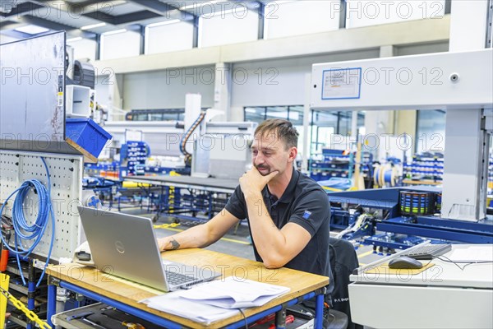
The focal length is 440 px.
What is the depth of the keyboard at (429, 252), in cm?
163.6
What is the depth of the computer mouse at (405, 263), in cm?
142.7
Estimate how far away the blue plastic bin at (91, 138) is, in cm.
224.2
